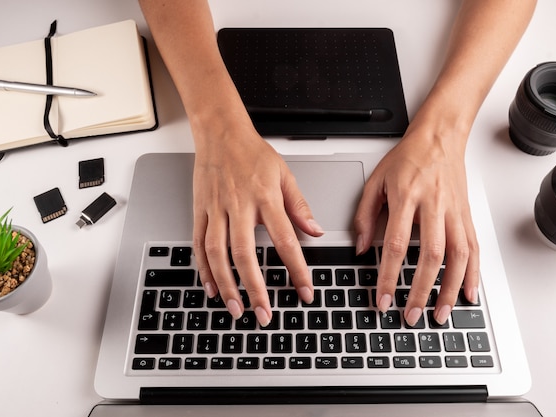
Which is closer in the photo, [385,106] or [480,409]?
[480,409]

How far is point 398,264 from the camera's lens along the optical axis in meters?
0.51

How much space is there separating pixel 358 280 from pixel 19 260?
38 cm

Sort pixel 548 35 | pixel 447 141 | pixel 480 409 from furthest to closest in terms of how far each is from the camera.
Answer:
pixel 548 35, pixel 447 141, pixel 480 409

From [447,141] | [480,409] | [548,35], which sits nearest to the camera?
[480,409]

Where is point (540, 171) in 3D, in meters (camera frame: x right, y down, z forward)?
(0.35, -0.05, 0.60)

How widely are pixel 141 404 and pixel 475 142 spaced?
54 centimetres

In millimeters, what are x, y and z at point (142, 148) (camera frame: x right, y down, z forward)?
(-190, -84, 631)

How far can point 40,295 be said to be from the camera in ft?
1.70

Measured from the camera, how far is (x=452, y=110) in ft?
1.98

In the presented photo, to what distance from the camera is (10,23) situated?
73 centimetres

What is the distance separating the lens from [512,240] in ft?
1.85

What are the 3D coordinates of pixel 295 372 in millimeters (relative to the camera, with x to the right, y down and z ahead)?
(19, 174, 479)

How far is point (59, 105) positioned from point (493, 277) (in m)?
0.60

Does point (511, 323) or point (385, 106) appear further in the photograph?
point (385, 106)

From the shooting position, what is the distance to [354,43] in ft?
2.26

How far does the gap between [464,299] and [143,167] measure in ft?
1.43

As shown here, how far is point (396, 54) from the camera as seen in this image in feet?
2.24

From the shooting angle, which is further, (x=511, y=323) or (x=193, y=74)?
(x=193, y=74)

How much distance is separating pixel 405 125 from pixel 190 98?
299 millimetres

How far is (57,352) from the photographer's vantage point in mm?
509

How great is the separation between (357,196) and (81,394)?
15.6 inches

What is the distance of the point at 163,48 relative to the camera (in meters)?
0.66
